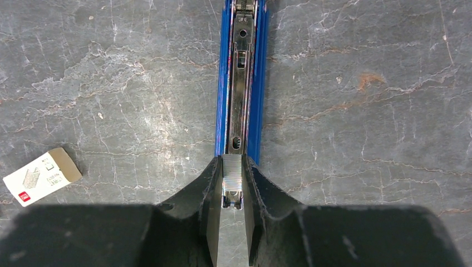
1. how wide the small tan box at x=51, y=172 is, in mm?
30 millimetres.
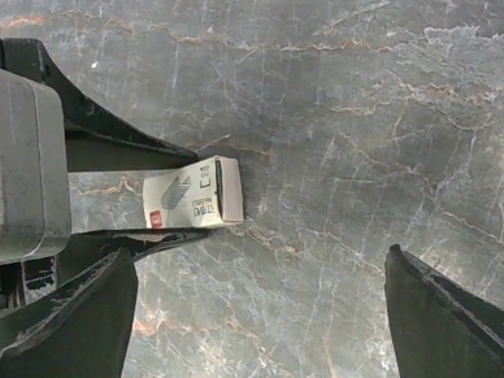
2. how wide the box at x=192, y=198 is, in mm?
29 millimetres.
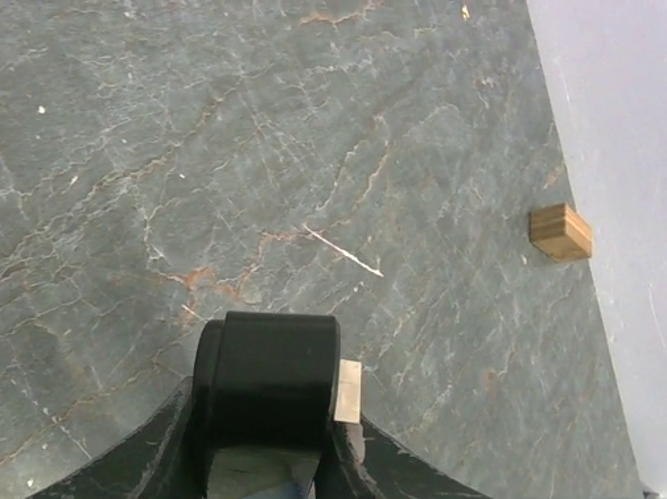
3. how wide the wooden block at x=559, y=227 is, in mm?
53 millimetres.
